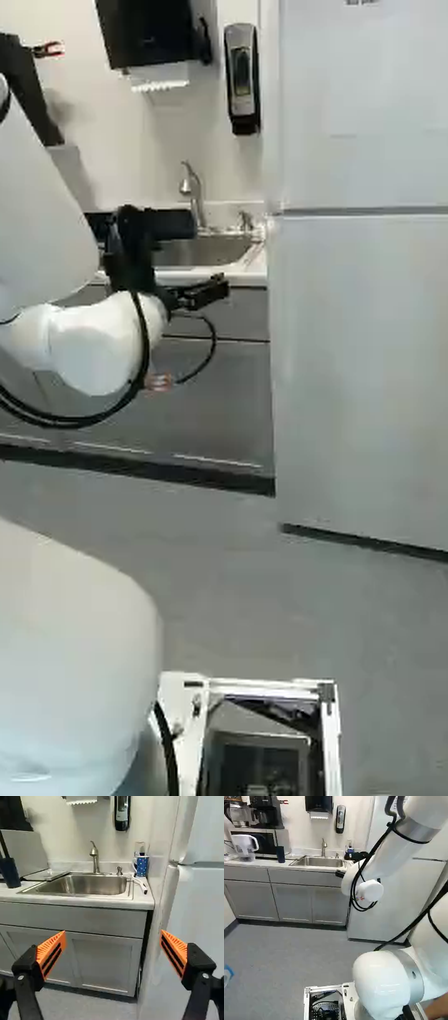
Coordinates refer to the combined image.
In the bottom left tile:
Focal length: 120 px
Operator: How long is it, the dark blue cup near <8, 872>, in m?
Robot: approximately 0.164 metres
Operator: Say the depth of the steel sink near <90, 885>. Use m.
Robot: approximately 0.985 metres
